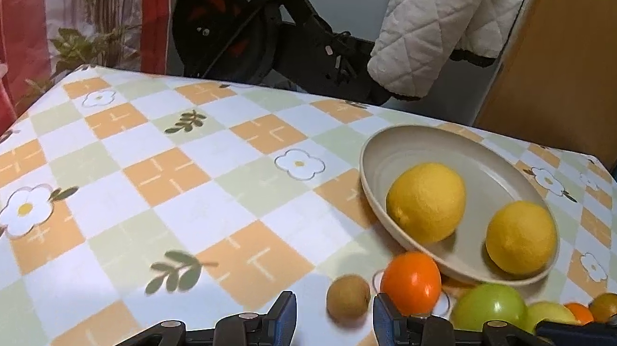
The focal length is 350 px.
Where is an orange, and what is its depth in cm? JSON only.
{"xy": [410, 283], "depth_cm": 19.9}
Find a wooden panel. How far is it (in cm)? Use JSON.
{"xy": [600, 17], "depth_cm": 40.6}
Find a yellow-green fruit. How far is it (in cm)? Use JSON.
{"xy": [548, 313], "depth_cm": 19.0}
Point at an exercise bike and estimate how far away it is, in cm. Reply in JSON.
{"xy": [247, 17], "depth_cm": 95.9}
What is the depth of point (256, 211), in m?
0.252
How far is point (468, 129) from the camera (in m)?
0.447
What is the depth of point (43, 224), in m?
0.192
